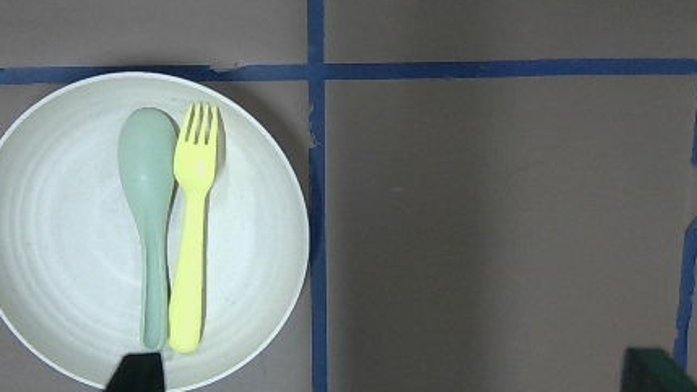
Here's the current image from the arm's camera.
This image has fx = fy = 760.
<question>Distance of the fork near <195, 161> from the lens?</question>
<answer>It's roughly 45.0 centimeters from the lens.</answer>
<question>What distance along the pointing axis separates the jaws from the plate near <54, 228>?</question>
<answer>Still 30.7 centimeters.</answer>
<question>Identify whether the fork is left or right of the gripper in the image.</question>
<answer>My answer: left.</answer>
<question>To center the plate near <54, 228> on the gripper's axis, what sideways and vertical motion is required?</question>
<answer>It's 19.5 centimeters to the left and 5.4 centimeters down in the gripper's frame.</answer>
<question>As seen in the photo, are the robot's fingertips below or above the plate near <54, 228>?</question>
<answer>In the photo, the robot's fingertips are below the plate near <54, 228>.</answer>
